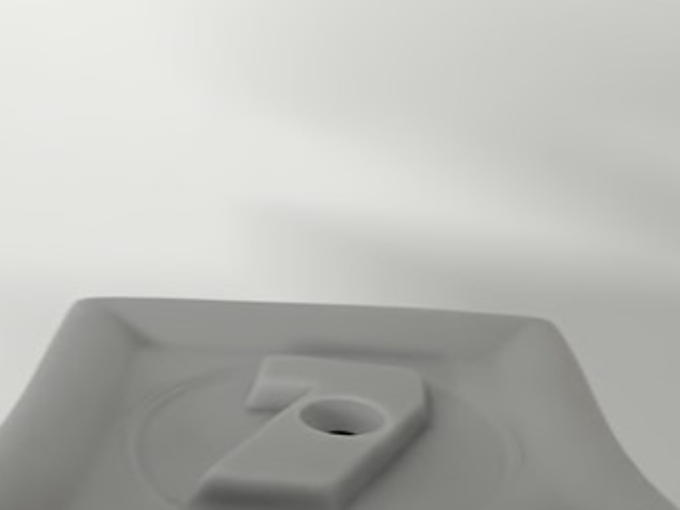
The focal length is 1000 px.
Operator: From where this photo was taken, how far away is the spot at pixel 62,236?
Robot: Around 187 mm.
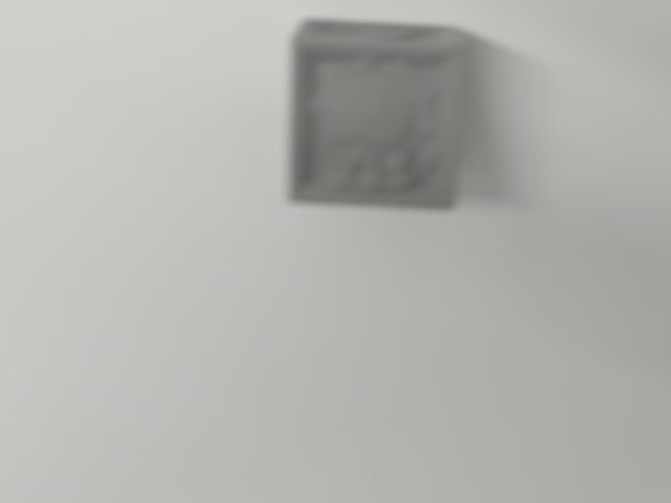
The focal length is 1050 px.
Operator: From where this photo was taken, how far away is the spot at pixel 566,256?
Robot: Around 390 mm.
